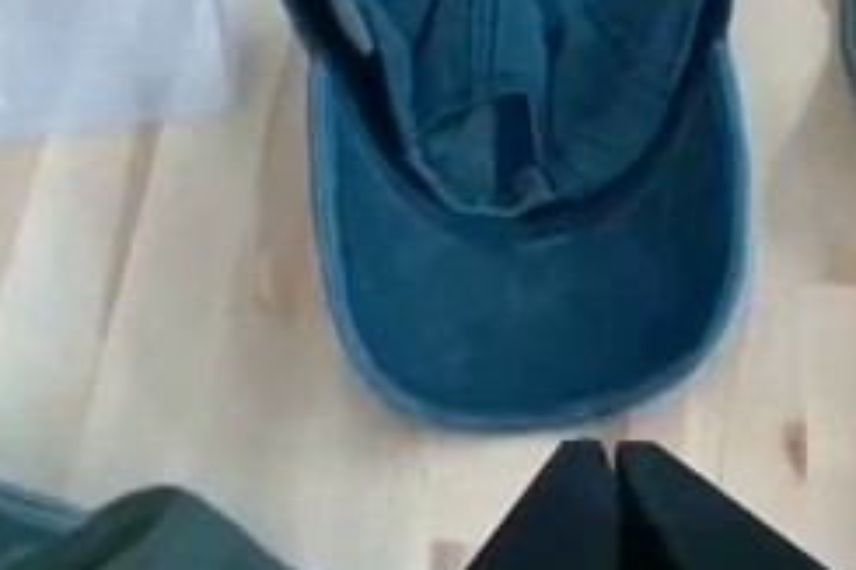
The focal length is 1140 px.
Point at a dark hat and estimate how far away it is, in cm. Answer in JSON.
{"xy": [522, 82], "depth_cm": 46.4}
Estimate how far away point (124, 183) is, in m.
0.461
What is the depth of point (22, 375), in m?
0.421
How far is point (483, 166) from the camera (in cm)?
45.5
